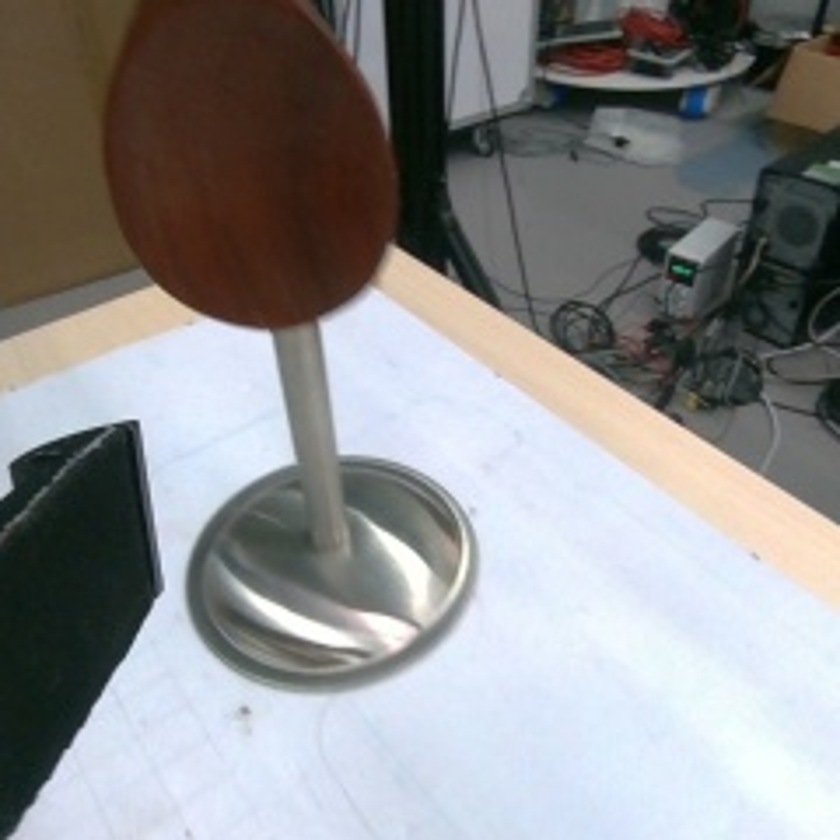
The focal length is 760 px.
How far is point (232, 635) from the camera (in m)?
0.354
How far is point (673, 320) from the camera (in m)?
1.648
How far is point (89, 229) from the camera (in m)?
1.826
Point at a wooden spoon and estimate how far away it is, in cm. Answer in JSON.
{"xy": [246, 141], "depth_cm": 24.0}
